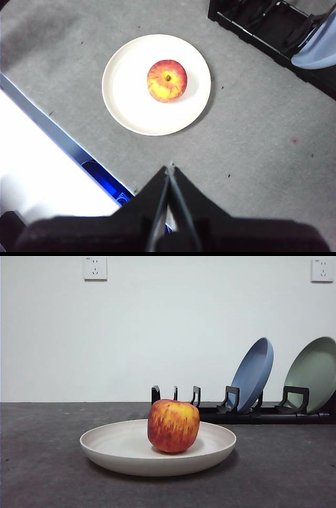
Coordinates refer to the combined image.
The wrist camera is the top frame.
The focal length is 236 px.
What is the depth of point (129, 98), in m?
0.450
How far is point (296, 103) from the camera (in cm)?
43.8
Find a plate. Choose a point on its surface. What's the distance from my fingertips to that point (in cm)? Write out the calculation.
Where the fingertips would meet: at (171, 170), depth ≈ 13.4 cm
Plate: at (131, 105), depth ≈ 44.6 cm
Ahead = object depth - fingertip depth = 44.6 - 13.4 = 31.2 cm
Right of the fingertips ≈ -7.6 cm
Down from the fingertips ≈ -6.3 cm
Total distance = √(ahead² + right² + down²) = √(31.2² + (-7.6)² + (-6.3)²) = 32.7 cm
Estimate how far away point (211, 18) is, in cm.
48.6
